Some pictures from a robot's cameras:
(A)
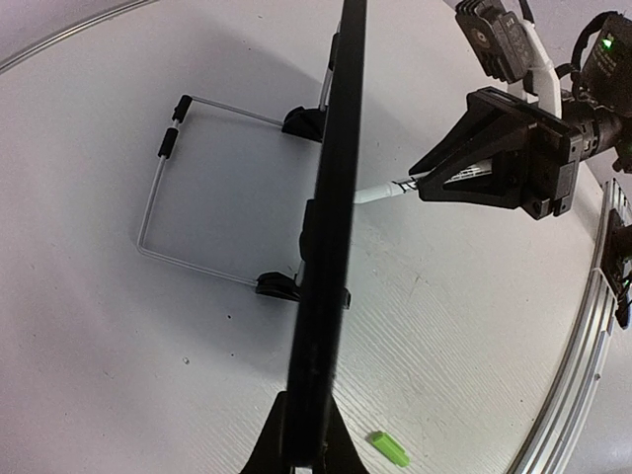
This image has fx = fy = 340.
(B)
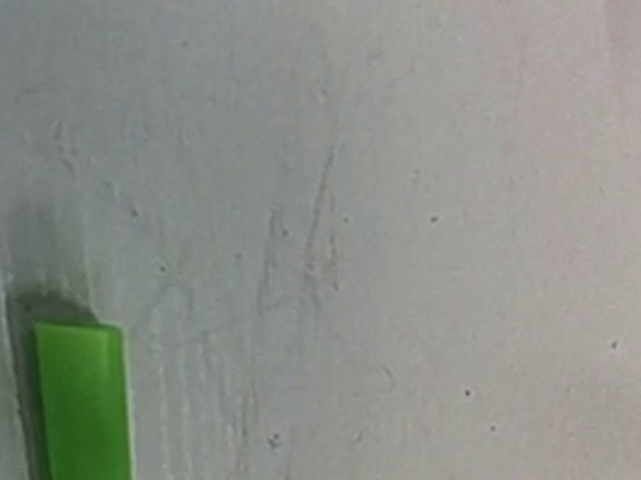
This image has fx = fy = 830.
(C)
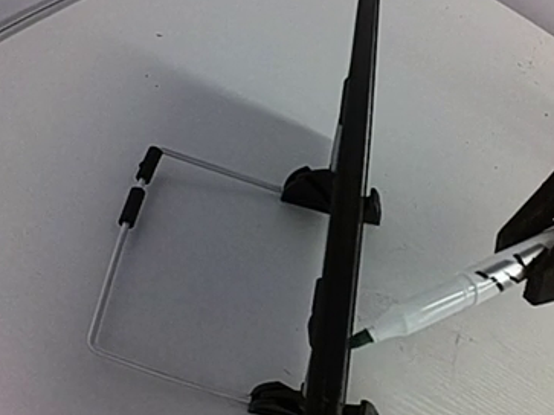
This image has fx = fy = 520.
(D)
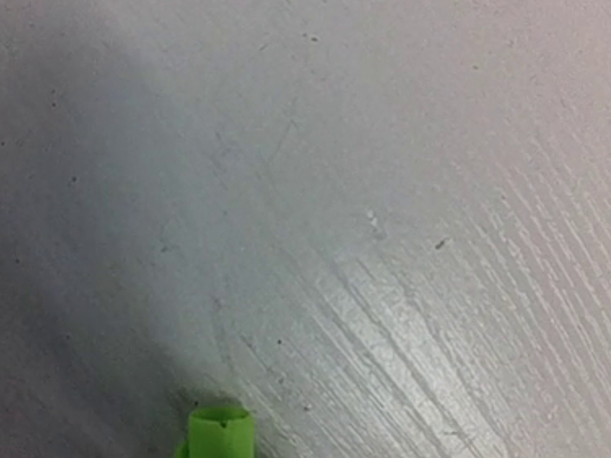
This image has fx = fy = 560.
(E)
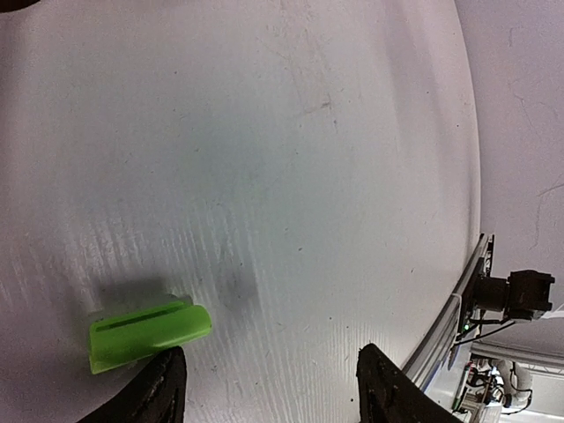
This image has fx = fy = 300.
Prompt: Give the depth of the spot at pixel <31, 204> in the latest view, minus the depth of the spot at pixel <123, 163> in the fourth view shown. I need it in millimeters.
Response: -30 mm

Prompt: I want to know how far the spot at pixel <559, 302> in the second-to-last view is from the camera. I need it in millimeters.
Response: Roughly 103 mm

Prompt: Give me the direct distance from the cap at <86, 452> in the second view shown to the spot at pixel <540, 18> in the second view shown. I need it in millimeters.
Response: Roughly 182 mm

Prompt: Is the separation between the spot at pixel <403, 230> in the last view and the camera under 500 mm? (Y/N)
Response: Y

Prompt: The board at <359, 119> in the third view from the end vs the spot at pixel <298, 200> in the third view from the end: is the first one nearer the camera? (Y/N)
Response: Y

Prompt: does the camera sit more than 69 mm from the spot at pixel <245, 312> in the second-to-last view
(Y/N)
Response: Y

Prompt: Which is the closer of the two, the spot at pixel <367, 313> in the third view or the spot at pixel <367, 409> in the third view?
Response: The spot at pixel <367, 409> in the third view

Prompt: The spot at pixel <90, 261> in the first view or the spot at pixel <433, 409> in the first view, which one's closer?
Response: The spot at pixel <90, 261> in the first view

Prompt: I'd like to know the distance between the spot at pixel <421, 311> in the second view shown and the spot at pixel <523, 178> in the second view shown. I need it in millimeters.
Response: Roughly 61 mm

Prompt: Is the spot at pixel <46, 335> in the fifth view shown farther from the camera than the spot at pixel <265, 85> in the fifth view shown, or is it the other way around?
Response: The spot at pixel <265, 85> in the fifth view shown

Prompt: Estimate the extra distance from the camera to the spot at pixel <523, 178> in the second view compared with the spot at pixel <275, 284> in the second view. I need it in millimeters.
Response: Roughly 79 mm

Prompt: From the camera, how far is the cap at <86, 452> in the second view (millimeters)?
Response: Roughly 107 mm

